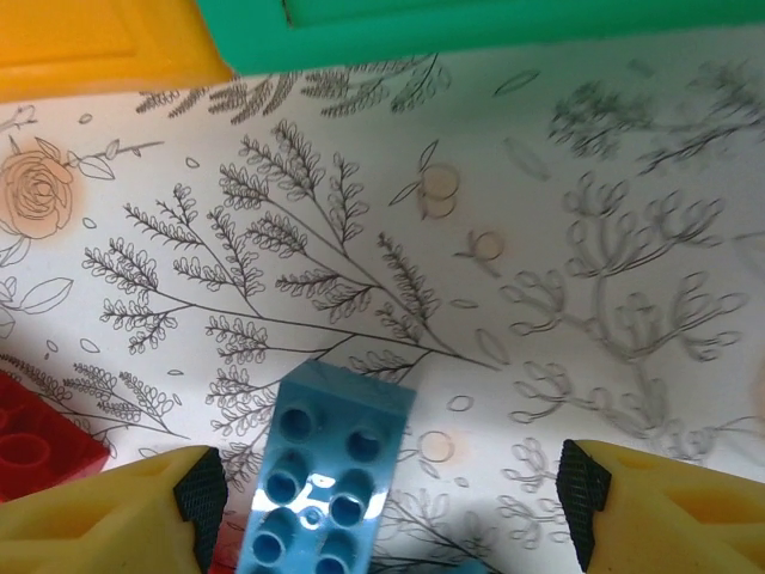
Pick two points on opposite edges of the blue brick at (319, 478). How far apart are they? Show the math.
Physical span ≈ 3.1 cm
Edges: (262, 463), (386, 496)
Apparent span = sqrt((386 - 262)^2 + (496 - 463)^2) = 128 px
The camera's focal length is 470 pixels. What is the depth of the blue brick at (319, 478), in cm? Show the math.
Distance from the camera = focal length * physical span / apparent span = 470 * 3.1 / 128 = 11.4 cm
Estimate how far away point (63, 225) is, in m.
0.138
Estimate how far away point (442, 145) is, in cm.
11.7
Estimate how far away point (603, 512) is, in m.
0.077
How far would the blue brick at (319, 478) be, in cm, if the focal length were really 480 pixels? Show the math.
Distance from the camera = focal length * physical span / apparent span = 480 * 3.1 / 128 = 11.6 cm
